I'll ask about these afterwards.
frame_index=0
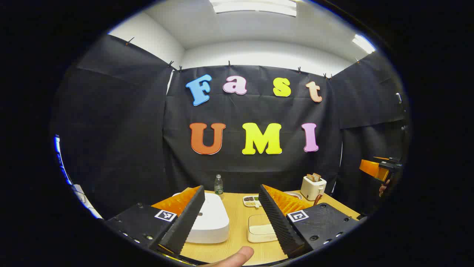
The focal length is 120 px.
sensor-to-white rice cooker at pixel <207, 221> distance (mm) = 270
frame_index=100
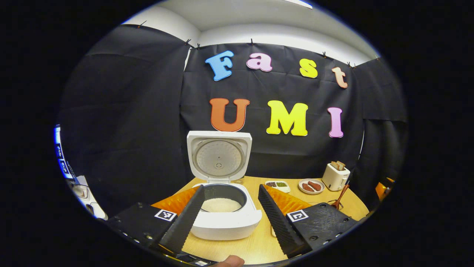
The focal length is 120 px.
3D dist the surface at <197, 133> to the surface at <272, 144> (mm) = 618
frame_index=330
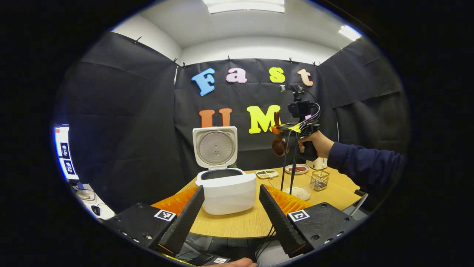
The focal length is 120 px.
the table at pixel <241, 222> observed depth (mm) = 294
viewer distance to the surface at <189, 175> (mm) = 1019
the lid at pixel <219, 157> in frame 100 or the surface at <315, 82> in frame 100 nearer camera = lid at pixel <219, 157> in frame 100
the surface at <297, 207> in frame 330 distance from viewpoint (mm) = 79
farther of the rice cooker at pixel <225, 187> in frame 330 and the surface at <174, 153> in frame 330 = surface at <174, 153> in frame 330
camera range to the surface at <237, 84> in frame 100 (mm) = 828
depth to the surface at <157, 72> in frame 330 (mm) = 719
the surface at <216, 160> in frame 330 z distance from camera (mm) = 591
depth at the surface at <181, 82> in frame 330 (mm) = 1017
